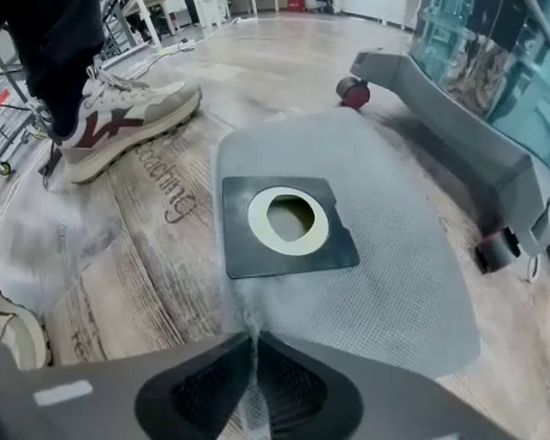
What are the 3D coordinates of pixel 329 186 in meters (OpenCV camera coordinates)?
(0.054, -0.033, 0.180)

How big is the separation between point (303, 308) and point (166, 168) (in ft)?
0.81

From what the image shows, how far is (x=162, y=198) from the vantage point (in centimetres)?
20.1

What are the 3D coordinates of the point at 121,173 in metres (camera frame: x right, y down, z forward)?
(-0.245, -0.084, 0.236)

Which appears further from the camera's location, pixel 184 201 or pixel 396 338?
pixel 184 201

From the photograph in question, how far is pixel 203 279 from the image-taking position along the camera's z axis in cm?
15.1

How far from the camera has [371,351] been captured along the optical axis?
0.12 metres

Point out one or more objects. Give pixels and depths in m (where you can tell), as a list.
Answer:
- wooden floor (160, 269): 0.156 m
- cream ring (258, 219)
- dust bag (388, 245): 0.157 m

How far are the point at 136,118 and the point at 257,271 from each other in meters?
0.31

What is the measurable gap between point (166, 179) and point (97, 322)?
0.20 metres

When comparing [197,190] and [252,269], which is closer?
[252,269]

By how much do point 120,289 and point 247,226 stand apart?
15.7 cm

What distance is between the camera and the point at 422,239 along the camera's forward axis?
0.16 metres

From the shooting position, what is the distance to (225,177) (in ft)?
0.61

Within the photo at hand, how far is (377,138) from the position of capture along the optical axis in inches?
8.99

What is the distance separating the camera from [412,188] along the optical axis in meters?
0.19

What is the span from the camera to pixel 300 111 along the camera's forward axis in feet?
0.92
